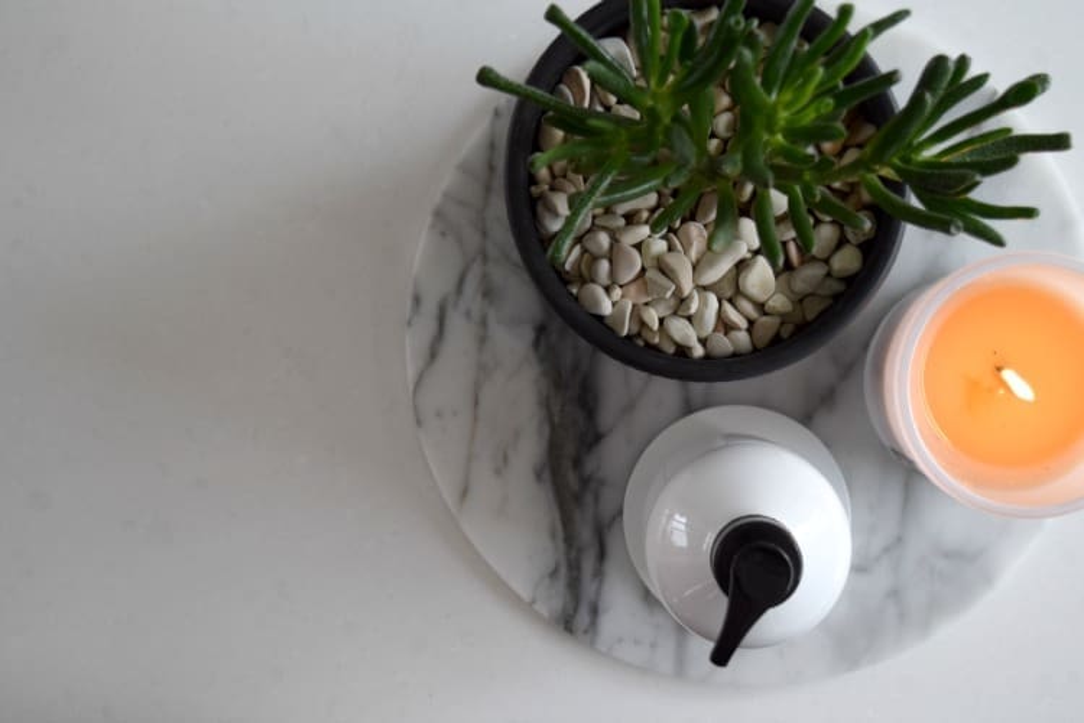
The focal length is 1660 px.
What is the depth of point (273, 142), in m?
0.647
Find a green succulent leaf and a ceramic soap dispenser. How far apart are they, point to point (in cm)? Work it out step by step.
Green succulent leaf: pixel (993, 107), depth ≈ 50.5 cm
Ceramic soap dispenser: pixel (740, 525), depth ≈ 53.9 cm
Difference in the image plane ≈ 15.0 cm
Depth difference = 53.9 - 50.5 = 3.4 cm
Straight-line distance = sqrt(difference in the image plane^2 + depth difference^2) = sqrt(15.0^2 + 3.4^2) = 15.4 cm
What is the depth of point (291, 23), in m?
0.646
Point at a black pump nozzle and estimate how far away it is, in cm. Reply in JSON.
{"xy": [752, 576], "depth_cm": 52.0}
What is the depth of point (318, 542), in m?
0.656
